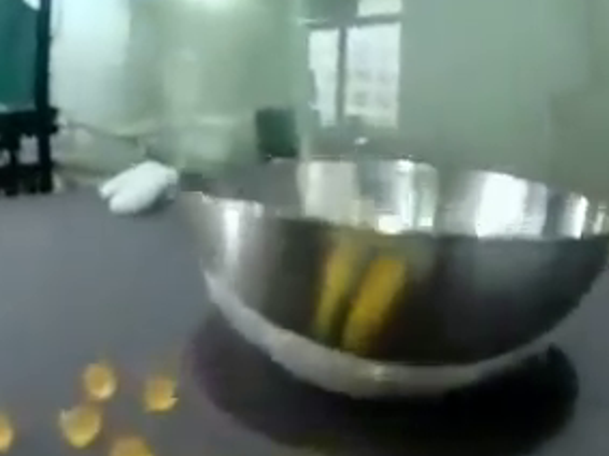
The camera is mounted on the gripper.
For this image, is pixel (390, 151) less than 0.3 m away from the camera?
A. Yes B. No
B. No
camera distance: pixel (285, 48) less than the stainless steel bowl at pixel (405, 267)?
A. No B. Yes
A. No
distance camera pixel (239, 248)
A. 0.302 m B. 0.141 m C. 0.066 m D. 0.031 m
B. 0.141 m
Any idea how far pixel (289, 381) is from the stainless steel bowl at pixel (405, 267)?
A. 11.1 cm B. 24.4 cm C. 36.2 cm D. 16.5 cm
A. 11.1 cm
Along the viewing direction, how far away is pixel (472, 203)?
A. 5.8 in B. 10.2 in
B. 10.2 in
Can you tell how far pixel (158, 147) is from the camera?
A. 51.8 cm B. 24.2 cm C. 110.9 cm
C. 110.9 cm
